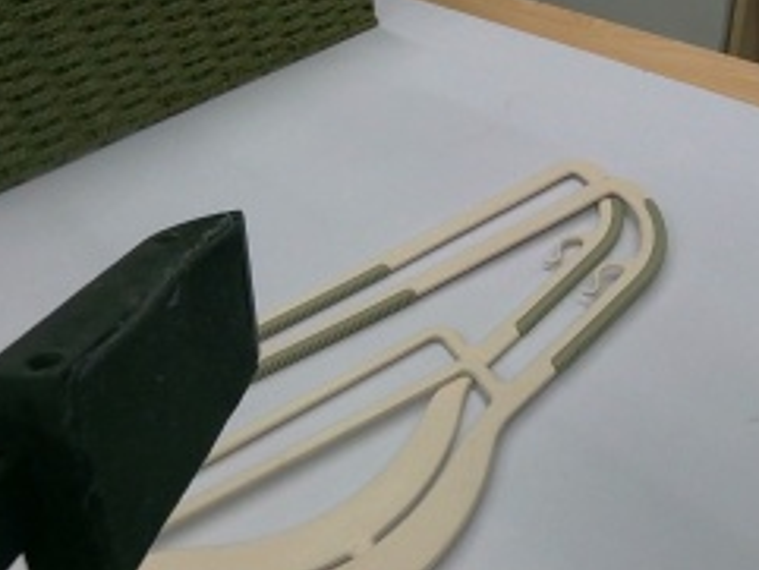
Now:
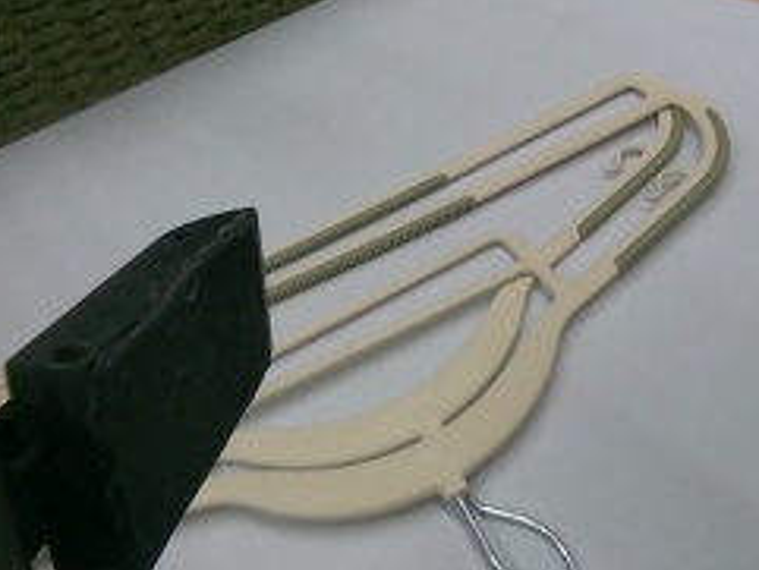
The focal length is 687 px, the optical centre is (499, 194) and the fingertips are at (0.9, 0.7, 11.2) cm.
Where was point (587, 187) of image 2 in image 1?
[527, 279]
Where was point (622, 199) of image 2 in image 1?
[561, 293]
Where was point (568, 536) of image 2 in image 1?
out of view
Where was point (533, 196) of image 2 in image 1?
[474, 289]
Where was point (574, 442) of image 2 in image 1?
[508, 558]
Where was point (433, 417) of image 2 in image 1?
[363, 533]
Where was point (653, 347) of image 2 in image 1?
[588, 453]
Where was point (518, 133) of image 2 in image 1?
[460, 221]
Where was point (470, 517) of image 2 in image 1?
out of view
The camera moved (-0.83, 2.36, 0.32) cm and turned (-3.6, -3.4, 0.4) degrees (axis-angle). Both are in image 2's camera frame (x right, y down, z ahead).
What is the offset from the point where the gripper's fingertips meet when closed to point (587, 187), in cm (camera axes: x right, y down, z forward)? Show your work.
Same point in image 1: (527, 279)
Lens distortion: small
Corrected for the turn = (527, 279) rotated by (3.6, 3.4, -0.4) degrees = (568, 235)
Disparity in y = 235 - 187 = 48 px
Pixels from centre = 235 - 194 = 41 px
Depth = (focal length · move down - pixels from centre · move ahead) / disparity = (687 · 2.36 - 41 · 0.32) / 48 = (1621.32 - 13.12) / 48 = 1608.2 / 48 = 33.5 cm
Right of the camera = (x - centre x) · depth / focal length = (587 - 499) · 33.5 / 687 = 4.3 cm
Down from the camera = (y - centre y) · depth / focal length = (187 - 194) · 33.5 / 687 = -0.3 cm
From the fingertips = (right, down, depth) - fingertips = (4.3, -0.3, 33.5) - (0.9, 0.7, 11.2) = (3.4, -1.0, 22.3) cm
Is that point where the fingertips would close? no
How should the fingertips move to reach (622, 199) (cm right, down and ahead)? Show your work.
Same point in image 1: (561, 293)
Lens distortion: small
Corrected for the turn = (561, 293) rotated by (3.6, 3.4, -0.4) degrees = (602, 249)
Disparity in y = 249 - 199 = 50 px
Pixels from centre = 249 - 194 = 55 px
Depth = (focal length · move down - pixels from centre · move ahead) / disparity = (687 · 2.36 - 55 · 0.32) / 50 = (1621.32 - 17.6) / 50 = 1603.72 / 50 = 32.1 cm
Right of the camera = (x - centre x) · depth / focal length = (622 - 499) · 32.1 / 687 = 5.7 cm
Down from the camera = (y - centre y) · depth / focal length = (199 - 194) · 32.1 / 687 = 0.2 cm
From the fingertips = (right, down, depth) - fingertips = (5.7, 0.2, 32.1) - (0.9, 0.7, 11.2) = (4.8, -0.5, 20.9) cm
Is that point where the fingertips would close? no
